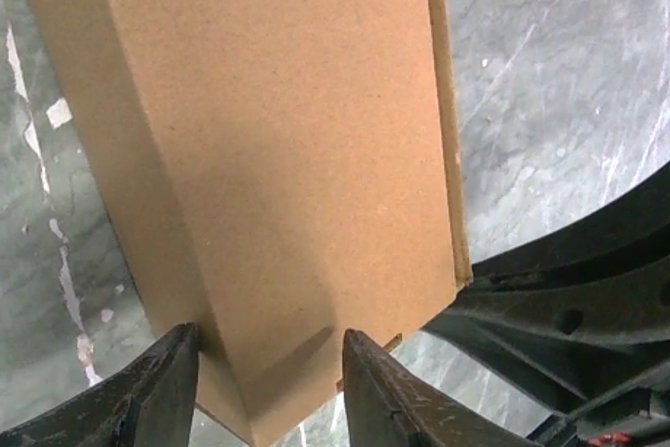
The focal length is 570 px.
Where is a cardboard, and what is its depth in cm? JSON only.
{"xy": [255, 72], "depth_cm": 12.6}
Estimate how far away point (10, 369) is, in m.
0.159
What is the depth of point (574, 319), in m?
0.168
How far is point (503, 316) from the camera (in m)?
0.188
